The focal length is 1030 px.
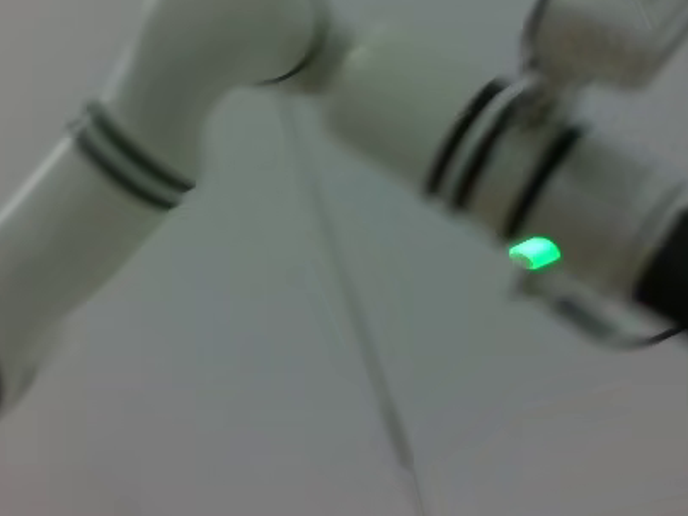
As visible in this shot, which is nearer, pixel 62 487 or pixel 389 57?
pixel 389 57

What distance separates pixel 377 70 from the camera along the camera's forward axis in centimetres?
45.7

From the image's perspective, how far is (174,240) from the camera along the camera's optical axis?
2.570 ft

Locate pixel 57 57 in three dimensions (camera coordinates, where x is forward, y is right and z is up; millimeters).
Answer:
(773, -217, 152)

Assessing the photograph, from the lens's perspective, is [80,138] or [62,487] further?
[62,487]

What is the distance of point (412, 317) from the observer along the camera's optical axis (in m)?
0.81

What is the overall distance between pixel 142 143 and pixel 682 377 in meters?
0.55

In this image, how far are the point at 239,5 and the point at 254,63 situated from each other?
0.03m

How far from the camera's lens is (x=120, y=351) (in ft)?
2.54

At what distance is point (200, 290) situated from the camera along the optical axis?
78.5cm

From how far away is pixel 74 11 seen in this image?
775 mm

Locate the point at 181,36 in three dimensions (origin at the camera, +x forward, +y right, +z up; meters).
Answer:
(0.430, -0.069, 0.093)

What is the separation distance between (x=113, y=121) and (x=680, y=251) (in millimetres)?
250

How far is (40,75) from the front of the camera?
0.77 m

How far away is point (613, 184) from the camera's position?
1.455 ft

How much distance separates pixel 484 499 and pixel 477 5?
1.276 ft

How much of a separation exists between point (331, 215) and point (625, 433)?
0.29m

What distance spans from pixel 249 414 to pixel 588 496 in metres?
0.27

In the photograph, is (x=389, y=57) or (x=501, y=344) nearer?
(x=389, y=57)

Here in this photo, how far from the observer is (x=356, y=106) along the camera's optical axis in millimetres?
460

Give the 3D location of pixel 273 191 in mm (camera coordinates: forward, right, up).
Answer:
(795, -55, 52)
